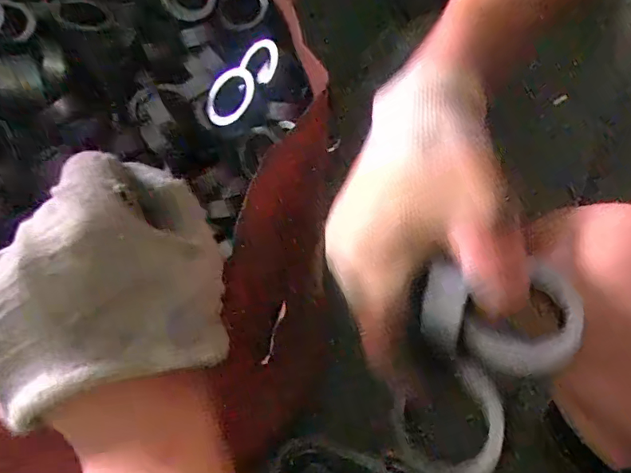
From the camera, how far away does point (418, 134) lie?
0.716 ft

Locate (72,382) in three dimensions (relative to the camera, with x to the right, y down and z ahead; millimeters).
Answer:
(-83, 50, 171)

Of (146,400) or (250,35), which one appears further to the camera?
(250,35)

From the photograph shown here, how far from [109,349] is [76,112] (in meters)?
0.335

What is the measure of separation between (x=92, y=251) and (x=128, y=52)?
0.404m

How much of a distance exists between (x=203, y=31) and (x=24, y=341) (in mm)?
404

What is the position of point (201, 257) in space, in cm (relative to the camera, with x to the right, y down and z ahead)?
(-4.4, 0.8, 19.5)

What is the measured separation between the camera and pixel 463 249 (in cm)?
20.4

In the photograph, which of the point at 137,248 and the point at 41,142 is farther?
the point at 41,142

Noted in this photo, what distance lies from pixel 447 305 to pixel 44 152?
39.1 cm

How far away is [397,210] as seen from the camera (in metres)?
0.211

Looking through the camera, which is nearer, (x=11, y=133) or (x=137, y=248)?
(x=137, y=248)

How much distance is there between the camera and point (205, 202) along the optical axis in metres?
0.470

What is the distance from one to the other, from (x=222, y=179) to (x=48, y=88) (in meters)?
0.171

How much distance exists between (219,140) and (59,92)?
0.488 feet

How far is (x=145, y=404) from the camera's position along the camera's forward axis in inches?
7.60

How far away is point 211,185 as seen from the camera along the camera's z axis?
460 mm

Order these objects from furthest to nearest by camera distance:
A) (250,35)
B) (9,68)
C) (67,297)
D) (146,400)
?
1. (250,35)
2. (9,68)
3. (146,400)
4. (67,297)

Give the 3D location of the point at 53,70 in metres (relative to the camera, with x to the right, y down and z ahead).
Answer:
(-0.232, -0.147, 0.441)

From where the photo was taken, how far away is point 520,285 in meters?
0.203

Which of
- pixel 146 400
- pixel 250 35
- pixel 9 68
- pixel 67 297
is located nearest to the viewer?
pixel 67 297

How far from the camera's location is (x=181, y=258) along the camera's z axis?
0.191 m

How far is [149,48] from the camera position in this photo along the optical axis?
1.668 feet
